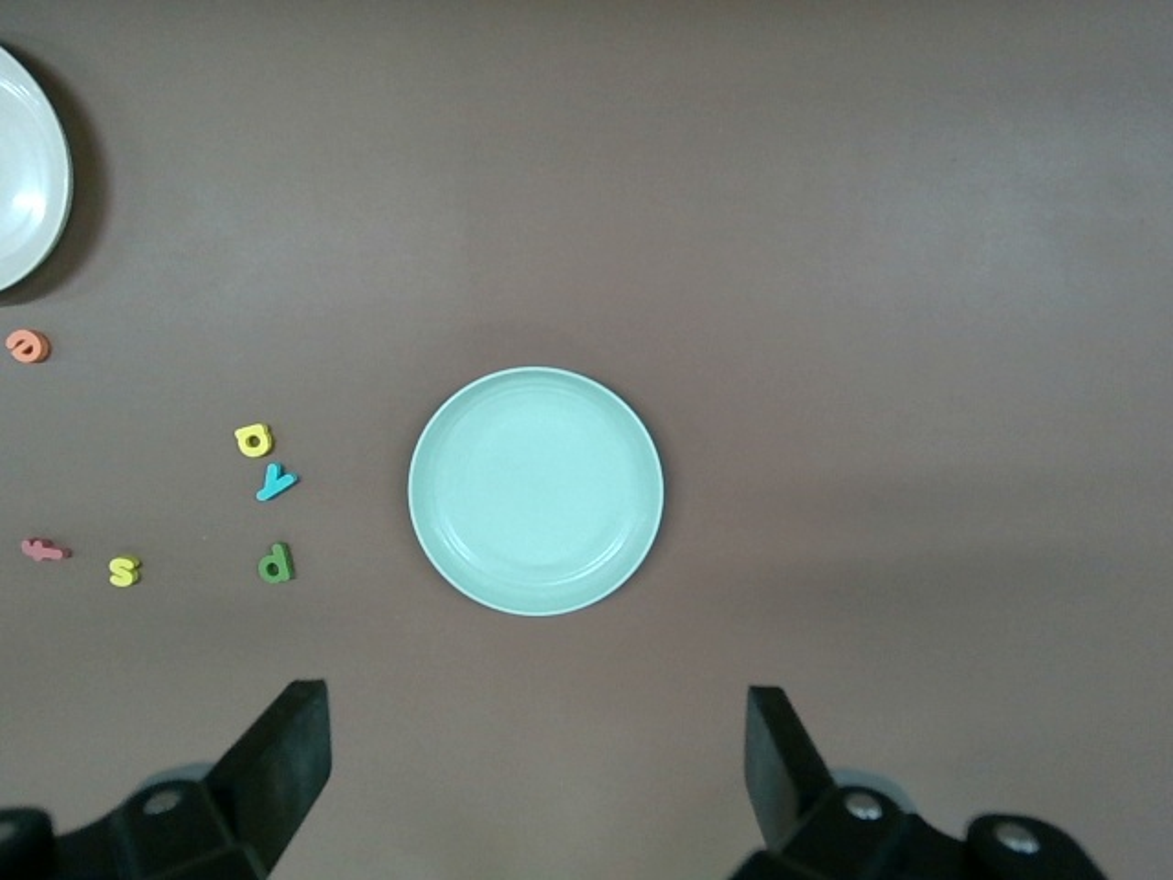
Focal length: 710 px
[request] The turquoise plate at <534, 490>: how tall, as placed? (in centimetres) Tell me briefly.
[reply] As it sits, the turquoise plate at <534, 490> is 1.9 centimetres tall.
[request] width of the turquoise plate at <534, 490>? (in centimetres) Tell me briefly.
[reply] The turquoise plate at <534, 490> is roughly 19.7 centimetres across.
